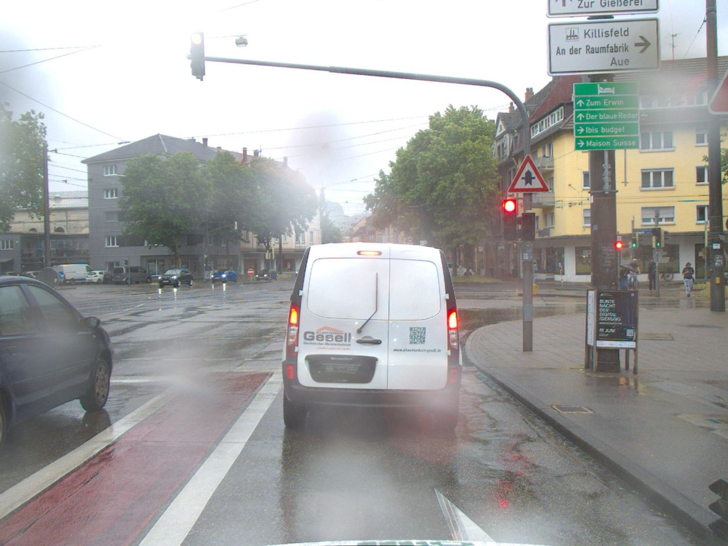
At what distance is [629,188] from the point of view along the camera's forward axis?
452 inches

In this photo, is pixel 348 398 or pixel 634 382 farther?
pixel 634 382

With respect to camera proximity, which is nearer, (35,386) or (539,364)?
(35,386)

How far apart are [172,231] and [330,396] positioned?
7502 cm

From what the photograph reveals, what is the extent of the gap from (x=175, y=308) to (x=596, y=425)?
23.8m

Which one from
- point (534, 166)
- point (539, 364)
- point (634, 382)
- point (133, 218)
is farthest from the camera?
point (133, 218)

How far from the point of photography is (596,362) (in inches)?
458

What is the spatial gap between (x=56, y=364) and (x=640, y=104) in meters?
9.02

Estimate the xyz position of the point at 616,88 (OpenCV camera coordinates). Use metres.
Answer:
(3.94, -2.74, 11.38)

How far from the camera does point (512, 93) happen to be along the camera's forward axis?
1185cm

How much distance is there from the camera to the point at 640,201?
11.4m

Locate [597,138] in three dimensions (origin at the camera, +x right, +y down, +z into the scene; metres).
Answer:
(3.67, -2.02, 11.46)

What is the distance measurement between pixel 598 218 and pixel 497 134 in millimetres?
2068

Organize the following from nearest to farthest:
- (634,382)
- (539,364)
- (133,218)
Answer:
(634,382)
(539,364)
(133,218)

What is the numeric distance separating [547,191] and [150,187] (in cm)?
6616

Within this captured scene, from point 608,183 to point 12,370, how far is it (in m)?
8.97

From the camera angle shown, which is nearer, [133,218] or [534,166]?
[534,166]

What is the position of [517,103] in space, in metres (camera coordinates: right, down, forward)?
(2.48, -2.63, 11.85)

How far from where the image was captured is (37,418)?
564 cm

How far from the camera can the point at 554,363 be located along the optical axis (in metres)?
12.1

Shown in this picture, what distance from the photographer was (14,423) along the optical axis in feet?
18.9

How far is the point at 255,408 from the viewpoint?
325 inches

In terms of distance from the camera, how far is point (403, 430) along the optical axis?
6752 millimetres
